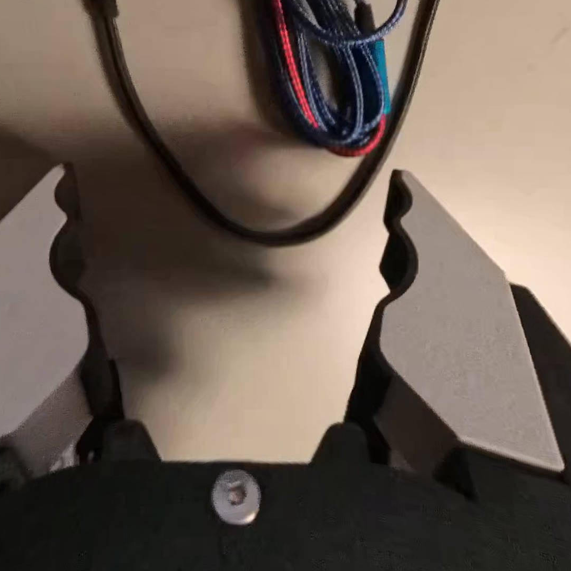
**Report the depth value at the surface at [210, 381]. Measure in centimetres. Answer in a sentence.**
I'd say 18.0 centimeters.

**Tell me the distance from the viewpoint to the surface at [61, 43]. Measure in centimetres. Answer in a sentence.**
It's about 13.2 centimeters away.

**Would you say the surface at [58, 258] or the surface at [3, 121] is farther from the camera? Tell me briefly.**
The surface at [3, 121].

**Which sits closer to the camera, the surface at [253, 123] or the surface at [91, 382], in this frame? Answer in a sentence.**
I'd say the surface at [91, 382].

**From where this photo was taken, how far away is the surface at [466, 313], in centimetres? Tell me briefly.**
Close to 8.9 centimeters.

